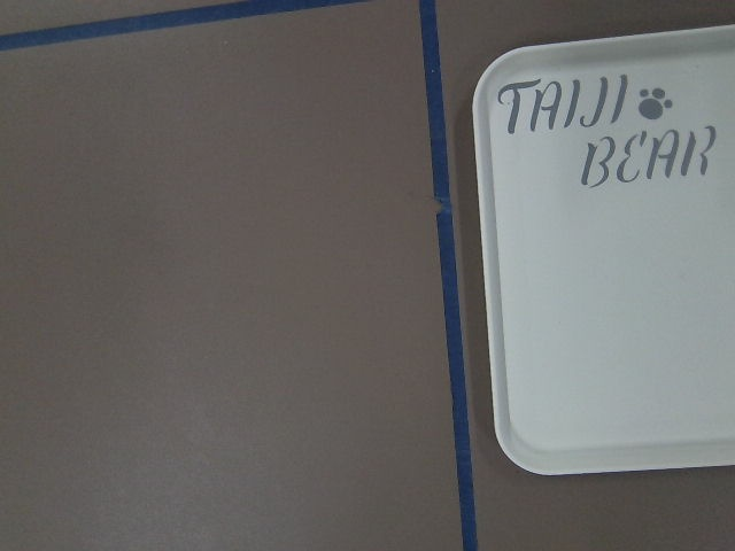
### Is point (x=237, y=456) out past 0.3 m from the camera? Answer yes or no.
Yes

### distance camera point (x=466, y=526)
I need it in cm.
~36.0 cm

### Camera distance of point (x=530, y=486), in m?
~0.354 m

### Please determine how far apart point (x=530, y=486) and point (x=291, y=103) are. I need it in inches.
~11.6 in

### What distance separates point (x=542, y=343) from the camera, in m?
~0.341 m

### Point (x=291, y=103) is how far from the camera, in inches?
~13.5 in

